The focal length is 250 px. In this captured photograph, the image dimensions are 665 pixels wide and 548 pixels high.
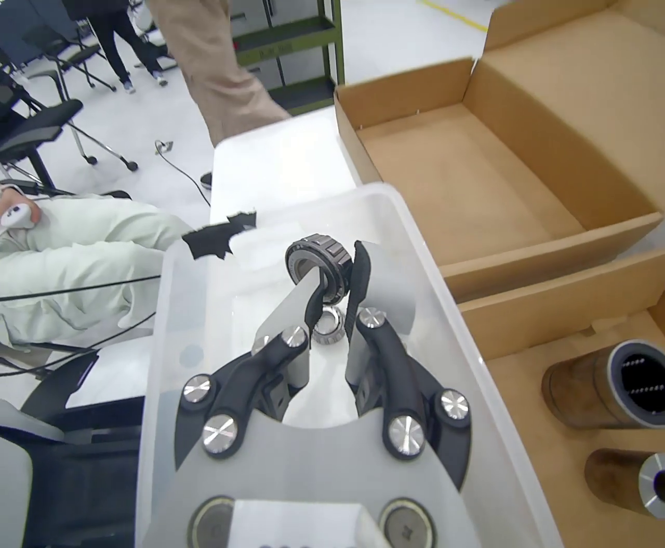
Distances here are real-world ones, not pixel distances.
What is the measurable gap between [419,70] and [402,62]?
182.8cm

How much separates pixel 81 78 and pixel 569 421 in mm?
5056

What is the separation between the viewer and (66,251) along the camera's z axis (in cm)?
45.8

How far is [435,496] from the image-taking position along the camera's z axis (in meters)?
0.047

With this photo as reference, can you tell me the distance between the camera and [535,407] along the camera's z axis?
177 millimetres

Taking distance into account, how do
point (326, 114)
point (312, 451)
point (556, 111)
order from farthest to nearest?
point (326, 114) → point (556, 111) → point (312, 451)

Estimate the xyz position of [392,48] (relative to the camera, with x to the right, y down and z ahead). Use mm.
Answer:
(512, -1657, 1845)

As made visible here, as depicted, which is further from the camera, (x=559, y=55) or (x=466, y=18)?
(x=466, y=18)

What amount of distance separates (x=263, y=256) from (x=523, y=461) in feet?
0.727

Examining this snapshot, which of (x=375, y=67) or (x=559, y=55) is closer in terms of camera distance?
(x=559, y=55)

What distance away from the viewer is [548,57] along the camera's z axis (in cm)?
27.8

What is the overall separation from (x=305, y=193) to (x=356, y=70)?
1909 mm

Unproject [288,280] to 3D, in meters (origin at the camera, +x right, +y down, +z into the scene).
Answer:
(-0.043, 0.020, 0.277)

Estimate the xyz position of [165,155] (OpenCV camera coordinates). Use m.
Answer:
(-1.038, -0.692, 1.572)

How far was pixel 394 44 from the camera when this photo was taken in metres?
1.878

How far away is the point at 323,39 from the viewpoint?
111.6 cm

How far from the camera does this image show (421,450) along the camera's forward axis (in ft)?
0.176

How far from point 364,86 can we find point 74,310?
0.660 metres

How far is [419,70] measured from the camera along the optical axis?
1.091ft

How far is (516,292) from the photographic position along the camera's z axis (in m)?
0.163

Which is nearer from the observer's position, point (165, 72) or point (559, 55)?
point (559, 55)

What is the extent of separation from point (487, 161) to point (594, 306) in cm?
21.1

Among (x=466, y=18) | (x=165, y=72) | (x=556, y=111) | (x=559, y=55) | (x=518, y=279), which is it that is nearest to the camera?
(x=518, y=279)
